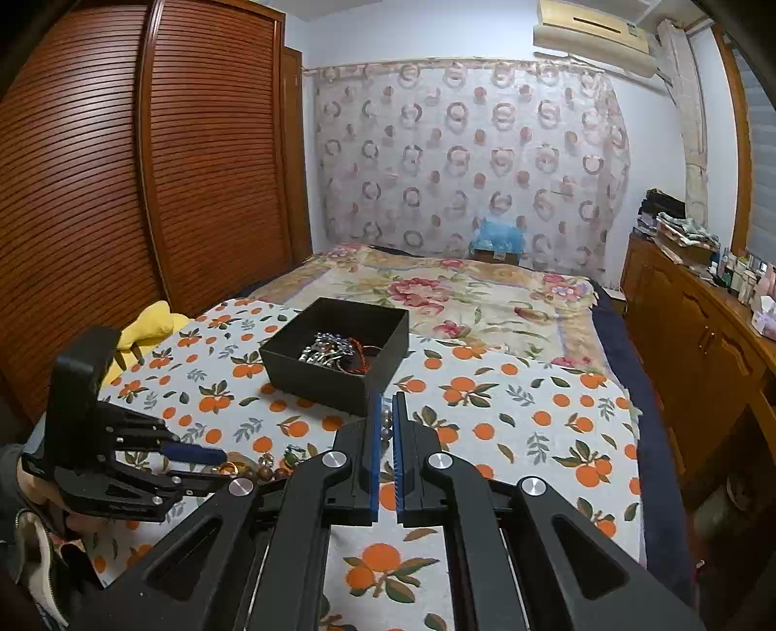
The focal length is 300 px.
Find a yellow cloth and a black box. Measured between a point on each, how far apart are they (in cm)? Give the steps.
Yellow cloth: pixel (154, 325), depth ≈ 60.4 cm
Black box: pixel (383, 327), depth ≈ 37.3 cm
Gap across the image ≈ 59.6 cm
Depth gap = 60.4 − 37.3 = 23.1 cm
Distance = √(gap across the image² + depth gap²) = √(59.6² + 23.1²) = 63.9 cm
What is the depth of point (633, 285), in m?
1.50
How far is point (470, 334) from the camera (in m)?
0.91
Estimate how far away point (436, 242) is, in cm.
212.8
